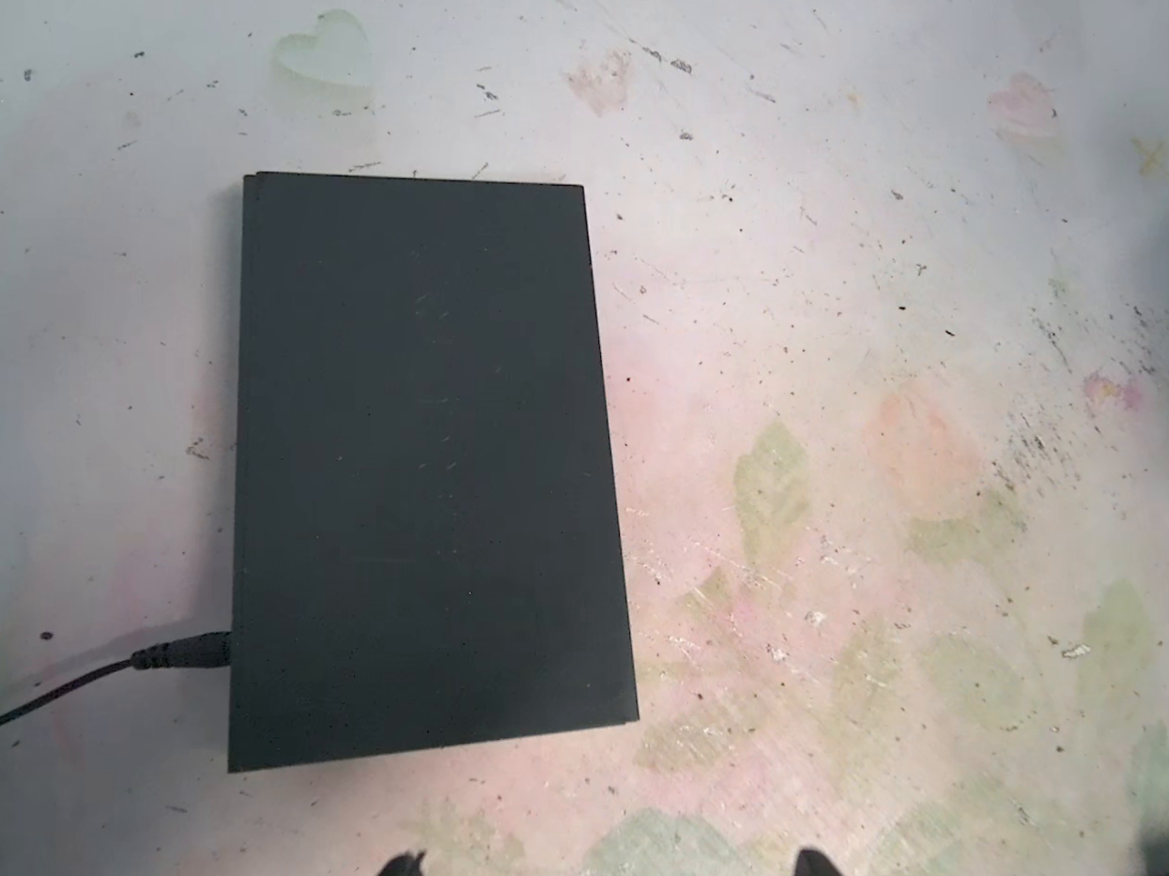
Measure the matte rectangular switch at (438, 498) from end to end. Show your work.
True size ~ 15.6 cm
Endpoints: (432, 746), (447, 181)
Apparent size = sqrt((447 - 432)**2 + (746 - 181)**2) = 565 px
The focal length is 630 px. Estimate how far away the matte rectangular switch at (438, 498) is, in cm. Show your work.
Depth = focal length * true size / apparent size = 630 * 15.6 / 565 = 17.4 cm
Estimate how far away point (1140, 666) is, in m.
0.227
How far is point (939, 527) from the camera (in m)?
0.226
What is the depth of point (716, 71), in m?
0.258
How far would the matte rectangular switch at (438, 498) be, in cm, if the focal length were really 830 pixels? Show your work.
Depth = focal length * true size / apparent size = 830 * 15.6 / 565 = 22.9 cm
